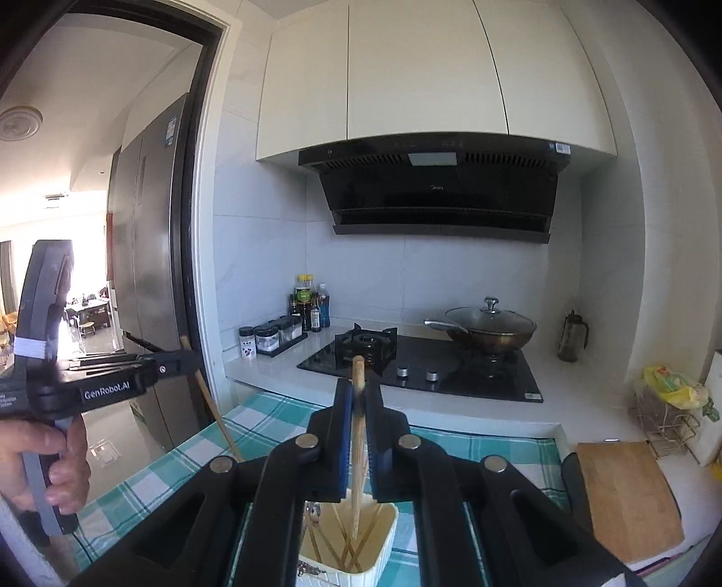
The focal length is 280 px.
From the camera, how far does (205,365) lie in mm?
867

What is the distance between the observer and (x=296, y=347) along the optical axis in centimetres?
107.5

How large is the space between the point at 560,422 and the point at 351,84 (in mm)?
1182

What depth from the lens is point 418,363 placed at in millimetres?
907

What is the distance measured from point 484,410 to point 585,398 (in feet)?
1.19

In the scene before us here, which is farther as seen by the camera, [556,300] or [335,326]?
[335,326]

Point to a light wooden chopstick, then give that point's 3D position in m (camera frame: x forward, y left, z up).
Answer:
(358, 452), at (0.116, -0.001, -0.064)

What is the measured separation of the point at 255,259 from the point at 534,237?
112.2cm

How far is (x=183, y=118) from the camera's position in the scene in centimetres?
67.3

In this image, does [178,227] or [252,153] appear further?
[252,153]

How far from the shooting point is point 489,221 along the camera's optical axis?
957 mm

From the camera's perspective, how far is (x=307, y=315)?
1.27 metres

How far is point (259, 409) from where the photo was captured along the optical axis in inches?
25.85

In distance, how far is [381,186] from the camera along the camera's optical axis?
3.289 feet

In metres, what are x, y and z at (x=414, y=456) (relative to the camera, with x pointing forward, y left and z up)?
(0.070, -0.017, -0.041)

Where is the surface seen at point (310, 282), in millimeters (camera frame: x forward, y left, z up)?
(1319, 221, 144)

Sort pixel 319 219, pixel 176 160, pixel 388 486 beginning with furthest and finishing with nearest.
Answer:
pixel 319 219
pixel 176 160
pixel 388 486

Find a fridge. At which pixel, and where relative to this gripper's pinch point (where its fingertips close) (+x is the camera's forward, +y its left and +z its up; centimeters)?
(149,271), offset (81.5, 89.3, 21.3)

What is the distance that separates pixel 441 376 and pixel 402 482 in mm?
799

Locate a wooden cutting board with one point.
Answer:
[627,497]
